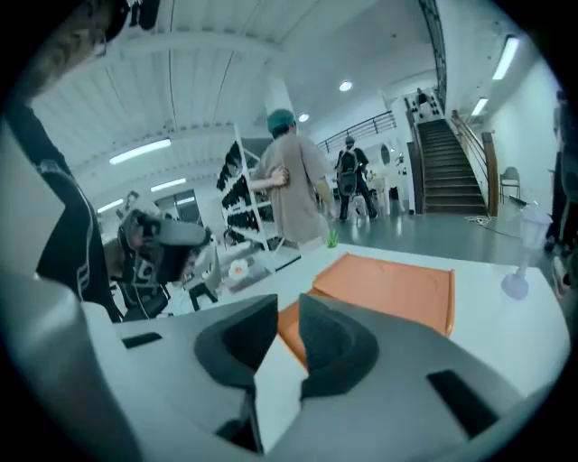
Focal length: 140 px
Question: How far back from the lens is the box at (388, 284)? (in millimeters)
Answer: 193 mm

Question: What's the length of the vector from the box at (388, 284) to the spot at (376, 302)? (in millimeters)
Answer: 48 mm

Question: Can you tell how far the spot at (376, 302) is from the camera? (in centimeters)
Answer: 17.0 cm

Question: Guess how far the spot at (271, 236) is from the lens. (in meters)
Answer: 1.702 m

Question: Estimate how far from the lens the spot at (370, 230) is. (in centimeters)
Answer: 204.0 cm

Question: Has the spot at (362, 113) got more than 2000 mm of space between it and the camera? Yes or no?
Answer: Yes

